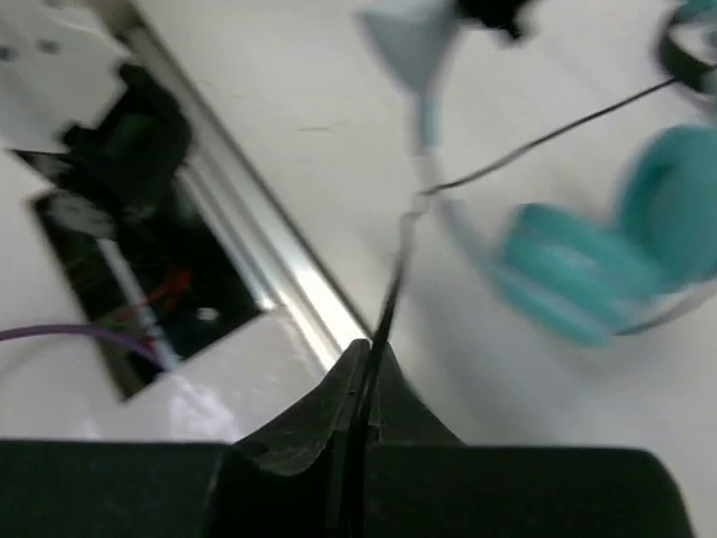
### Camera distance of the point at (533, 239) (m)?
0.25 metres

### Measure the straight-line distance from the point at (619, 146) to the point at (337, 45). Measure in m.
0.28 metres

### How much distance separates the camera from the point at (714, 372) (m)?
0.34 metres

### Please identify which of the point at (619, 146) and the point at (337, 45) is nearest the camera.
The point at (619, 146)

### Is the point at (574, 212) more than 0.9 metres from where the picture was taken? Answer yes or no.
No

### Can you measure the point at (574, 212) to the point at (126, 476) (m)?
0.43 metres

